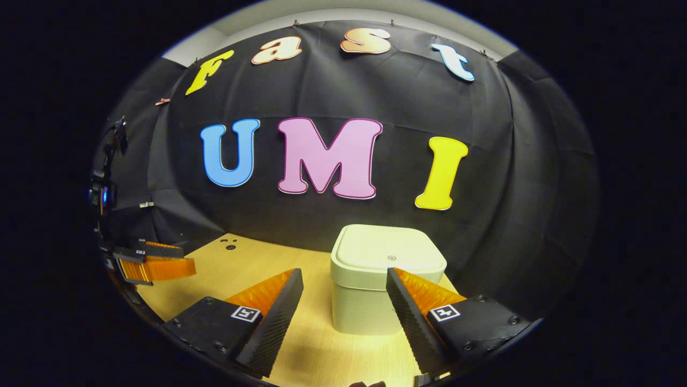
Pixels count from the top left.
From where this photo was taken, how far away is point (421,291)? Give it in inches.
3.7 inches
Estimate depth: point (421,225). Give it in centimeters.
61.4 centimeters
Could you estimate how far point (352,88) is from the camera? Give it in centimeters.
46.2 centimeters
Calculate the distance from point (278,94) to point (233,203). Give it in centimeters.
55.8 centimeters
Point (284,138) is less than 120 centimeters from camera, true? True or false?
true
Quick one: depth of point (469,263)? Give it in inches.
24.7 inches
